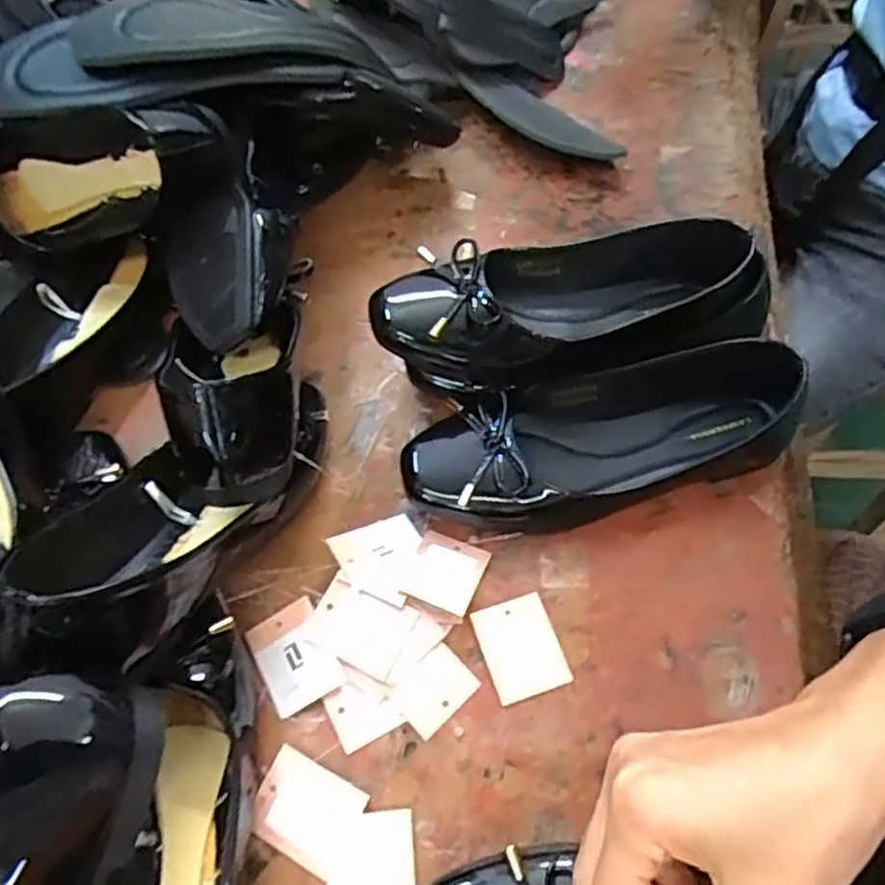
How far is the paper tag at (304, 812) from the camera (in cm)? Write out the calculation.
Edges: (261, 782), (351, 838)
Actual size across the line of sight: about 5.0 cm
Size in the image = sqrt((351 - 261)^2 + (838 - 782)^2) = 106 px
Focal length: about 710 px
Depth = focal length * actual size / size in the image = 710 * 5.0 / 106 = 33.5 cm
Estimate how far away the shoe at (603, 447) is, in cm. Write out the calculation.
Edges: (402, 486), (806, 395)
Actual size across the line of sight: about 23.8 cm
Size in the image = sqrt((806 - 402)^2 + (486 - 395)^2) = 414 px
Depth = focal length * actual size / size in the image = 710 * 23.8 / 414 = 40.8 cm
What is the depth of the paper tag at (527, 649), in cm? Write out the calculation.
Edges: (506, 601), (540, 694)
Actual size across the line of sight: about 5.3 cm
Size in the image = sqrt((540 - 506)^2 + (694 - 601)^2) = 99 px
Depth = focal length * actual size / size in the image = 710 * 5.3 / 99 = 38.0 cm
